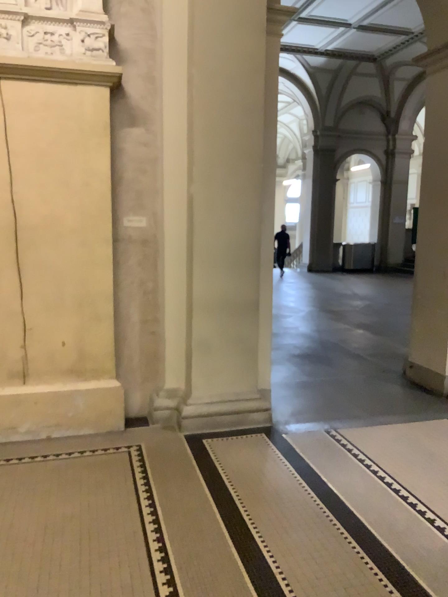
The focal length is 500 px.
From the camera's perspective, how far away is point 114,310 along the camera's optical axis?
4035mm

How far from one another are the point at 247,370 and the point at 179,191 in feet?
4.98

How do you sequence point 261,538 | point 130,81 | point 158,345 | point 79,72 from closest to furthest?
point 261,538 → point 79,72 → point 130,81 → point 158,345

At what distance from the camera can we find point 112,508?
2.79m

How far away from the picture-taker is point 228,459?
134 inches

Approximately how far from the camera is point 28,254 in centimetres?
356

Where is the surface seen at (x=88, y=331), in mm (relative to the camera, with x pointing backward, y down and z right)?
(-3717, 289, -991)

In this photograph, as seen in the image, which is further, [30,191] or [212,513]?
[30,191]

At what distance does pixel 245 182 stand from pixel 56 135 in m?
1.40

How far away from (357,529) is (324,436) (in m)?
1.18

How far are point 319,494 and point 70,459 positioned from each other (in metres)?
1.65

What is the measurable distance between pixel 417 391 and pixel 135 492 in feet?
9.60

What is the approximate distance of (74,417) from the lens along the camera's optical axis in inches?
148

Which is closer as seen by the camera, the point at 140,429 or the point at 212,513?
the point at 212,513

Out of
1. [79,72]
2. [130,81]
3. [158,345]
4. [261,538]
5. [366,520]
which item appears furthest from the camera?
[158,345]

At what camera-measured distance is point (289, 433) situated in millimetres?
3834

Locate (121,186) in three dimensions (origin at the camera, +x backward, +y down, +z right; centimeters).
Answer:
(-389, -81, -78)

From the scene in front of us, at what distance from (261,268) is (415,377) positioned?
75.4 inches

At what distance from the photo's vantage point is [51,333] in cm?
367

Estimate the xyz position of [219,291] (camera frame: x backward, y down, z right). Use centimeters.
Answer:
(-383, 0, -3)

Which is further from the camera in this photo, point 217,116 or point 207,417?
point 207,417

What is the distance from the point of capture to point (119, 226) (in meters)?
3.94

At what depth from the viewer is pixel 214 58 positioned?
358 cm
